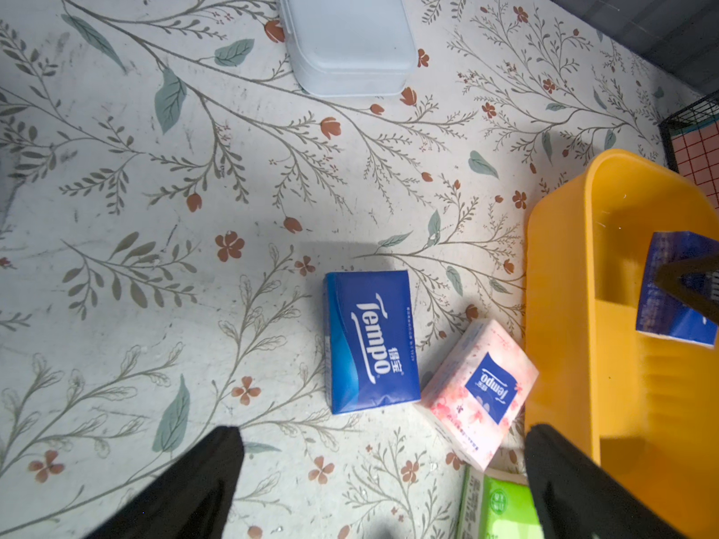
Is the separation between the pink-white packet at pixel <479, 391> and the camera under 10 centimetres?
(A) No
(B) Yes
A
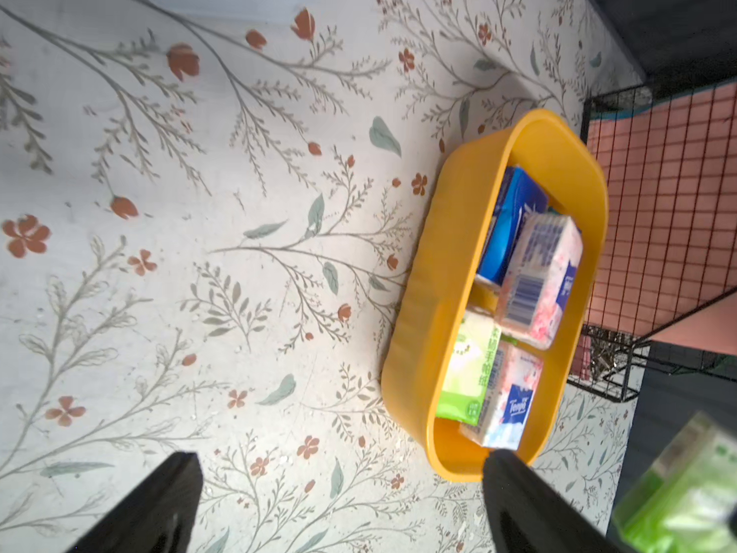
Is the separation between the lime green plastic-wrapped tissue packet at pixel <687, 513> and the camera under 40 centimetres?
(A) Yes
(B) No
A
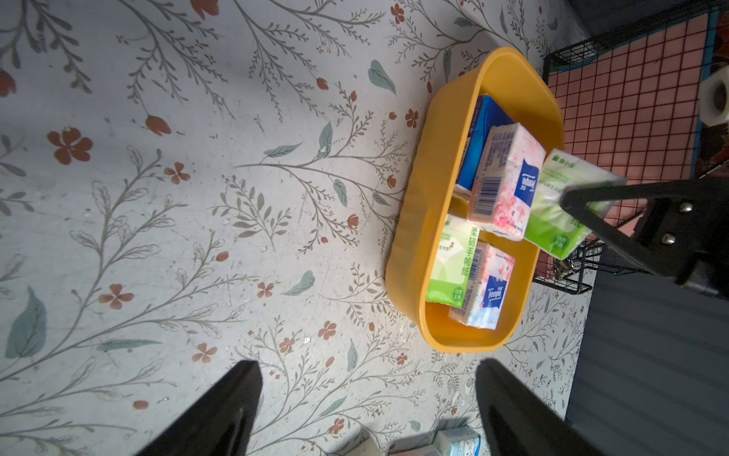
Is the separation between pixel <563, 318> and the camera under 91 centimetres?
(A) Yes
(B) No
A
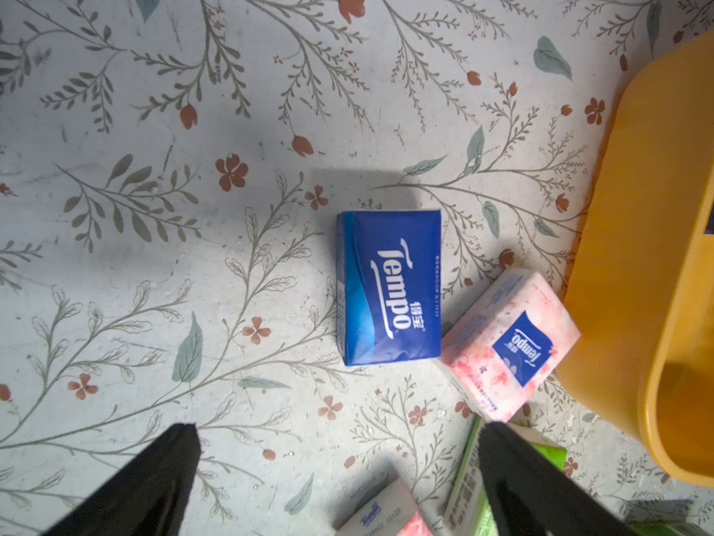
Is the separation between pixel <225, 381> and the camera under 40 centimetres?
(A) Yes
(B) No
A
